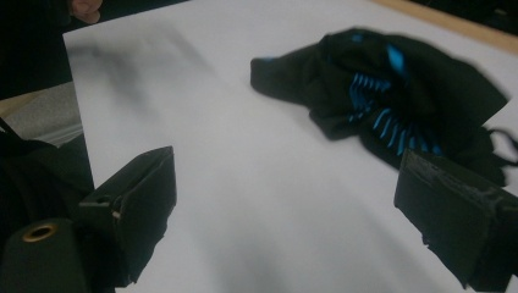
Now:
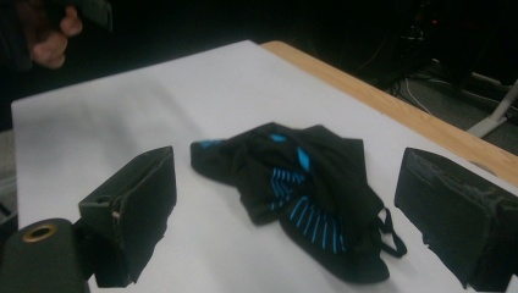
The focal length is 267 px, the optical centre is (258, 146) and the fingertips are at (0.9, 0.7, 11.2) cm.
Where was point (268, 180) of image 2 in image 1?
[346, 88]
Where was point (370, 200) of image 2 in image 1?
[490, 93]
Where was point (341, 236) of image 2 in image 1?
[436, 147]
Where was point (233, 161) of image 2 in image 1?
[303, 72]
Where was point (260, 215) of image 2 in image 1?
[336, 128]
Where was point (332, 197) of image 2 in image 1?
[434, 96]
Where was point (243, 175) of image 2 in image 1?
[316, 85]
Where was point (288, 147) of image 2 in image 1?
[375, 46]
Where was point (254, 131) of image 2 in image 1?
[331, 35]
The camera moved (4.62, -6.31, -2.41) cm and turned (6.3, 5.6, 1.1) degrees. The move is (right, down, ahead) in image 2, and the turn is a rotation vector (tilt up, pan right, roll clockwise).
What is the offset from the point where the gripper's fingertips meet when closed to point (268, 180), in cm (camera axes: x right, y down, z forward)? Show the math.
Match in image 1: (346, 88)
Lens distortion: small
Corrected for the turn = (346, 88) rotated by (-6.3, -5.6, -1.1) degrees = (316, 118)
Disparity in y = 118 - 180 = -62 px
Pixels from centre = 118 - 146 = -28 px
Depth = (focal length × move down - pixels from centre × move ahead) / disparity = (267 × (-6.31) - (-28) × (-2.41)) / (-62) = (-1684.77 - 67.48) / (-62) = -1752.25 / (-62) = 28.3 cm
Right of the camera = (x - centre x) × depth / focal length = (268 - 258) × 28.3 / 267 = 1.1 cm
Down from the camera = (y - centre y) × depth / focal length = (180 - 146) × 28.3 / 267 = 3.6 cm
From the fingertips = (right, down, depth) - fingertips = (1.1, 3.6, 28.3) - (0.9, 0.7, 11.2) = (0.2, 2.9, 17.1) cm
Would the fingertips close on that exact spot? no
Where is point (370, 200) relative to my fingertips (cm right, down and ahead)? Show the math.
Match in image 1: (490, 93)
Lens distortion: small
Corrected for the turn = (490, 93) rotated by (-6.3, -5.6, -1.1) degrees = (444, 122)
Disparity in y = 122 - 200 = -78 px
Pixels from centre = 122 - 146 = -24 px
Depth = (focal length × move down - pixels from centre × move ahead) / disparity = (267 × (-6.31) - (-24) × (-2.41)) / (-78) = (-1684.77 - 57.84) / (-78) = -1742.61 / (-78) = 22.3 cm
Right of the camera = (x - centre x) × depth / focal length = (370 - 258) × 22.3 / 267 = 9.4 cm
Down from the camera = (y - centre y) × depth / focal length = (200 - 146) × 22.3 / 267 = 4.5 cm
From the fingertips = (right, down, depth) - fingertips = (9.4, 4.5, 22.3) - (0.9, 0.7, 11.2) = (8.5, 3.8, 11.1) cm
Would the fingertips close on that exact spot? no
